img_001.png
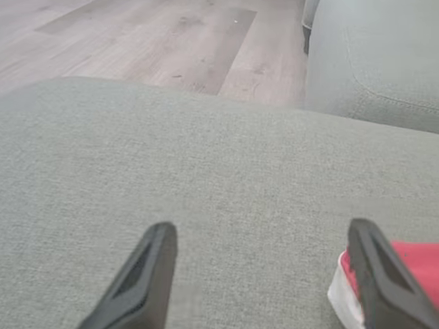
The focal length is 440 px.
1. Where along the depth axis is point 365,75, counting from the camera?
28.0 inches.
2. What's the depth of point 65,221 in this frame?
11.0 inches.
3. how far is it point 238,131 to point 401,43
21.3 inches.
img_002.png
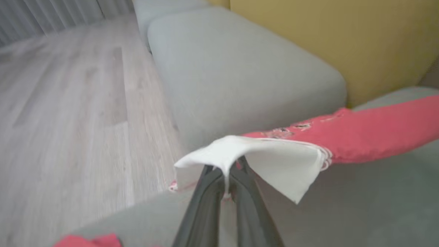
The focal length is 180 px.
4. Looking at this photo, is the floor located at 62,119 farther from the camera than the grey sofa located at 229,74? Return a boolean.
True
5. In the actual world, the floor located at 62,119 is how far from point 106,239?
46.8 inches.
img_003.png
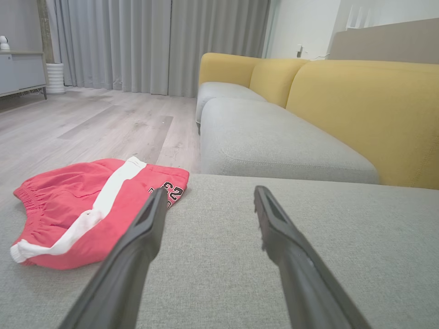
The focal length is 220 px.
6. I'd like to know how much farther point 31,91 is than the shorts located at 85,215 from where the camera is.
93.7 inches.
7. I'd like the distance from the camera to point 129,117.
85.5 inches.
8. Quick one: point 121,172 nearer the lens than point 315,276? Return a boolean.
False
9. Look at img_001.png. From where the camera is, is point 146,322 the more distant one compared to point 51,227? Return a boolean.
False
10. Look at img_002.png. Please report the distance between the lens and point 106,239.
10.9 inches.
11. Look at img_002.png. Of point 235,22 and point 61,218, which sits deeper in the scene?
Point 235,22.
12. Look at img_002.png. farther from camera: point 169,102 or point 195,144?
Point 169,102.
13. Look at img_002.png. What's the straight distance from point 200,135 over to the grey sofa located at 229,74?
9.3 inches.
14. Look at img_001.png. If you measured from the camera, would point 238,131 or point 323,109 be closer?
Point 238,131.
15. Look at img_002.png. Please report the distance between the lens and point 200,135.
19.9 inches.
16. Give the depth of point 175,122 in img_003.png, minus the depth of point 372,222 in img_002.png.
77.8 inches.
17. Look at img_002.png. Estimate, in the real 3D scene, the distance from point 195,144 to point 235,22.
30.9 inches.
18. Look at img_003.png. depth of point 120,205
12.2 inches.
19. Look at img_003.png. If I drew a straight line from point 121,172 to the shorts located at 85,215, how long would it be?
4.7 inches.
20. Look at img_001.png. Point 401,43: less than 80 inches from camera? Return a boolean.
True
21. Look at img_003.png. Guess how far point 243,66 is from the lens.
109.3 inches.
